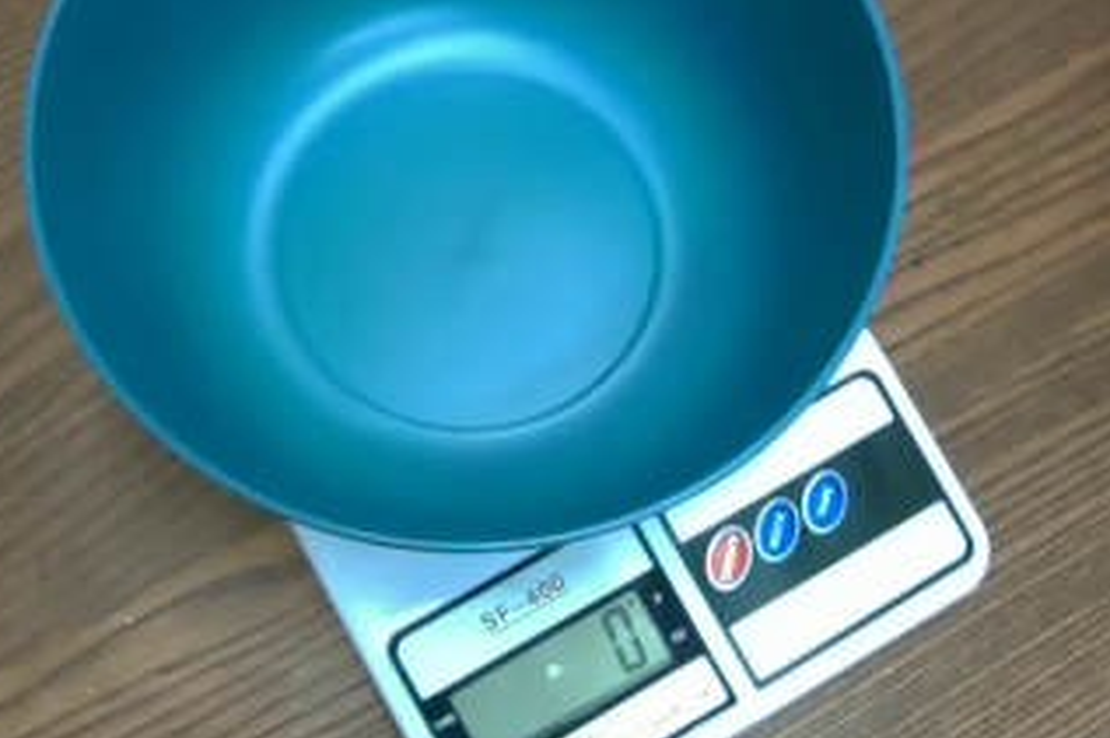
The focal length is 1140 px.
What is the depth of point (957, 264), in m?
0.323
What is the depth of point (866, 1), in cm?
22.2
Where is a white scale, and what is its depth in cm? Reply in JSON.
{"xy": [842, 540], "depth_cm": 28.5}
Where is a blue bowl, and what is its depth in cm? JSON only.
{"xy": [453, 176], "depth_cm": 28.9}
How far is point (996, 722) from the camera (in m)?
0.293
